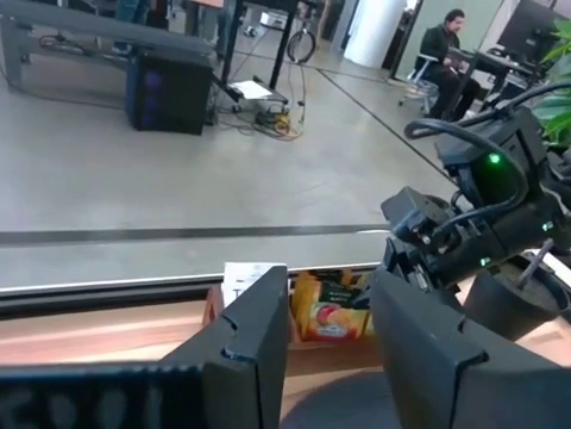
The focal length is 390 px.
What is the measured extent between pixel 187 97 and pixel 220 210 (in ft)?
2.867

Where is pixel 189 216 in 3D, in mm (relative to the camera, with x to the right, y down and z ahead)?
(-483, 9, 1970)

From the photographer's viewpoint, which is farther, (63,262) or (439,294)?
(63,262)

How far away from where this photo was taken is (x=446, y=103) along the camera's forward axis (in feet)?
12.409

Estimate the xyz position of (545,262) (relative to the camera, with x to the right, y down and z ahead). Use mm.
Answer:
(544, 101, 779)

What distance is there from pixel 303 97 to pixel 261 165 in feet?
5.661

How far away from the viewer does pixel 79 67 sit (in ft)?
10.194

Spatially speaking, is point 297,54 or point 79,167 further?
point 297,54

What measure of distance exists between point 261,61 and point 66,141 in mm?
2309

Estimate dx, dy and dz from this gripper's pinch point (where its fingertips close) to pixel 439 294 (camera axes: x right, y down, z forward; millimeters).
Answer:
(117, 48, 214)

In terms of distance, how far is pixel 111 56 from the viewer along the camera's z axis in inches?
103.60

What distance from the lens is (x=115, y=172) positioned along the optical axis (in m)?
2.100

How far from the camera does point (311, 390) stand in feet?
1.308

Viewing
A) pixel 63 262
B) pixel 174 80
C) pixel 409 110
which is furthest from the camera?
pixel 409 110

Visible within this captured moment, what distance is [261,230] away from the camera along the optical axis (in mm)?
2039

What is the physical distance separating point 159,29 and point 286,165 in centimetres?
117.0

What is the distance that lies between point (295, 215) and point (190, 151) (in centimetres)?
81.6

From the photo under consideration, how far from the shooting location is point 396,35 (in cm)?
484.6

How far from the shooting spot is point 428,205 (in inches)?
13.81

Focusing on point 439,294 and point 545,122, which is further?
point 545,122

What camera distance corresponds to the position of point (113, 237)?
5.568 ft

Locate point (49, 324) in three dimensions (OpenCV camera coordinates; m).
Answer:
(-0.231, 0.108, 0.382)

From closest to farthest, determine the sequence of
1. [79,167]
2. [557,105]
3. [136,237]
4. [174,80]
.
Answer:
[557,105] → [136,237] → [79,167] → [174,80]

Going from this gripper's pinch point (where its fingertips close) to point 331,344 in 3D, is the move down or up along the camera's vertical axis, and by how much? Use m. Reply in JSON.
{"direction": "down", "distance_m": 0.117}

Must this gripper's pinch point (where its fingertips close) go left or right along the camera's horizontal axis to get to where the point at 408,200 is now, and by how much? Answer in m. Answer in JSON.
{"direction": "right", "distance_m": 0.099}

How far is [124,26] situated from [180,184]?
1056 mm

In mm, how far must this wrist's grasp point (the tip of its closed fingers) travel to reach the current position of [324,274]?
329
